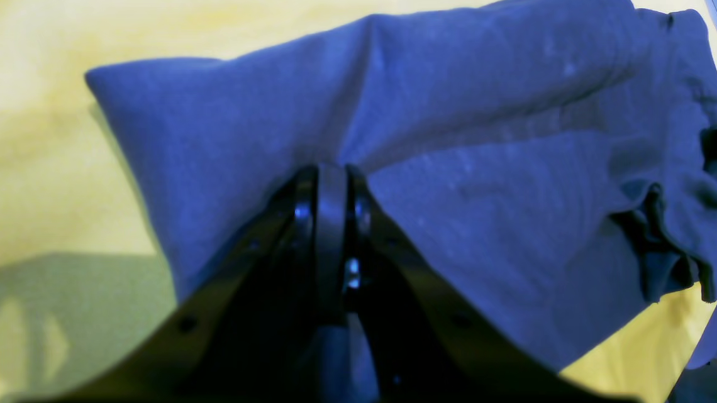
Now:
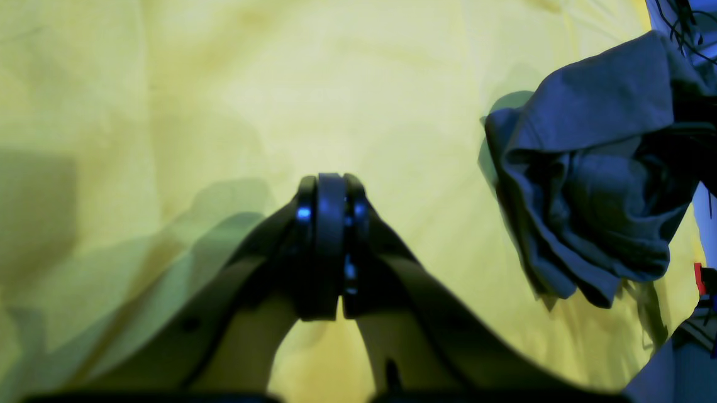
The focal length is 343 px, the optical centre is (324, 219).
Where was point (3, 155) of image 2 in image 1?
out of view
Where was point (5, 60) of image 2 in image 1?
out of view
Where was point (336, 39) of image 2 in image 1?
[84, 9]
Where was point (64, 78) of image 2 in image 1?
out of view
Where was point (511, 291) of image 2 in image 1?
hidden
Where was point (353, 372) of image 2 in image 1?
out of view
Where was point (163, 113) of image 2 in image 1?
out of view
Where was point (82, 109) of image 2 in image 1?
out of view
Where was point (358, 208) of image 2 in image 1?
on the gripper
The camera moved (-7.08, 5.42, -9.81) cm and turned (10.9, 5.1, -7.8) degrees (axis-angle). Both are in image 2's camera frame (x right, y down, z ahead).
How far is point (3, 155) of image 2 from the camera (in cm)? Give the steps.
Match in image 1: out of view, so can't triangulate
Estimated depth: about 11.0 cm
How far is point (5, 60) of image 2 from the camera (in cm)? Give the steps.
Match in image 1: out of view, so can't triangulate
Estimated depth: about 11.4 cm
